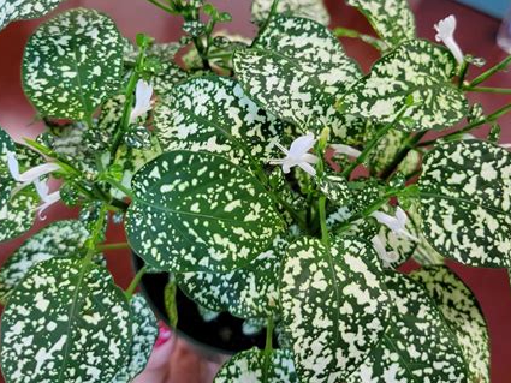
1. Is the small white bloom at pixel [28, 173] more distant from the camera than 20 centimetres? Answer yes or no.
yes
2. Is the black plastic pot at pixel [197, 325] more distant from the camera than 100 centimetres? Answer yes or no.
no
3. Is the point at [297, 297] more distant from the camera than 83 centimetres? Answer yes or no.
no
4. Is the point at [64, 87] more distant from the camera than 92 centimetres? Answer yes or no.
no
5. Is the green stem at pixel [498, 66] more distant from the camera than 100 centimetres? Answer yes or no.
no
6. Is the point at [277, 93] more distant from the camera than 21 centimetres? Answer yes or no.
yes
